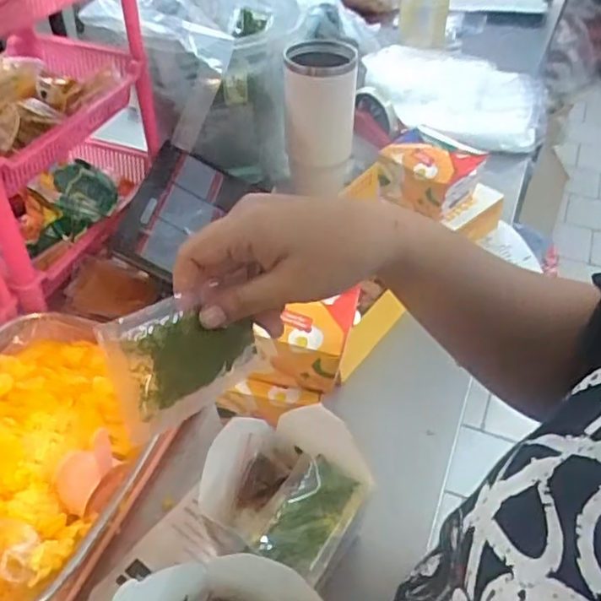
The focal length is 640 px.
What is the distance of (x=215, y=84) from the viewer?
836mm

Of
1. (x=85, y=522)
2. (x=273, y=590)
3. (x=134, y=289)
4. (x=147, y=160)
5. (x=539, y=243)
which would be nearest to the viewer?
(x=273, y=590)

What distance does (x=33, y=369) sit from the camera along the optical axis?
0.62 m

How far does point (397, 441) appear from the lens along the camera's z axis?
0.65 m

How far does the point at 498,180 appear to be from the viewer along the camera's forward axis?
971mm

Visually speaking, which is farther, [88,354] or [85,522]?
[88,354]

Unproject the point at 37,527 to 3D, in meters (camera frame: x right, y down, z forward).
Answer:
(-0.211, 0.182, 0.517)

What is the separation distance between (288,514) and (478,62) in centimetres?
127.3

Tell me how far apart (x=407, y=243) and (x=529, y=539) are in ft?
0.57

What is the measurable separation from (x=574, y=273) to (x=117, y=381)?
2.19 meters

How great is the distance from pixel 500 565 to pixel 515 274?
20.8 centimetres

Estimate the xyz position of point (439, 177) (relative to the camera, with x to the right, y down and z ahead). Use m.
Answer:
(0.167, -0.148, 0.777)

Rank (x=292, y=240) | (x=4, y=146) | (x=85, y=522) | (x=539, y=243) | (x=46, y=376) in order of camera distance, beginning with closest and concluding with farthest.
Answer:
(x=292, y=240)
(x=85, y=522)
(x=46, y=376)
(x=4, y=146)
(x=539, y=243)

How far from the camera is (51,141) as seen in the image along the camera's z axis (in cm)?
78.0

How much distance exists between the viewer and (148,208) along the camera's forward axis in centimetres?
78.9

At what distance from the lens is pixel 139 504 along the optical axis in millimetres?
593

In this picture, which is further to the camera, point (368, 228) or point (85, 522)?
point (85, 522)

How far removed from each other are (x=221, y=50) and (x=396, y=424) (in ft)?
1.73

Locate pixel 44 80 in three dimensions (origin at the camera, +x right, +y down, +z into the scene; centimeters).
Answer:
(-33.9, -29.1, 85.2)

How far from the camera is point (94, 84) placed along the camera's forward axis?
2.715 ft

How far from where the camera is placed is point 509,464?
27.3cm

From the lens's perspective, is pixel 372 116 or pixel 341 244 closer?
pixel 341 244

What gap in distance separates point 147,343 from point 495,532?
0.621ft
